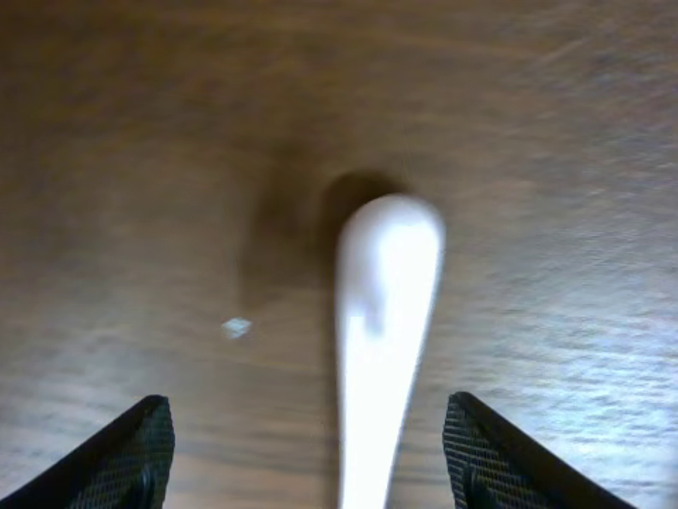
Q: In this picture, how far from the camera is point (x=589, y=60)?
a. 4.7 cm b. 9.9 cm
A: b.
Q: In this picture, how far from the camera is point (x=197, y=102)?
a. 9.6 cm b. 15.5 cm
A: a.
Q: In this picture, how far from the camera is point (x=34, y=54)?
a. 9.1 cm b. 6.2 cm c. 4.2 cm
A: a.
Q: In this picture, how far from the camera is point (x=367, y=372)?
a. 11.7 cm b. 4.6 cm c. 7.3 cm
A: a.
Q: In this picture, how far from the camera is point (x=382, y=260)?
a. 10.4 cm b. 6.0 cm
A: a.
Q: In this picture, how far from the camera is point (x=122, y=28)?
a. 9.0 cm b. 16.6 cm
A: a.
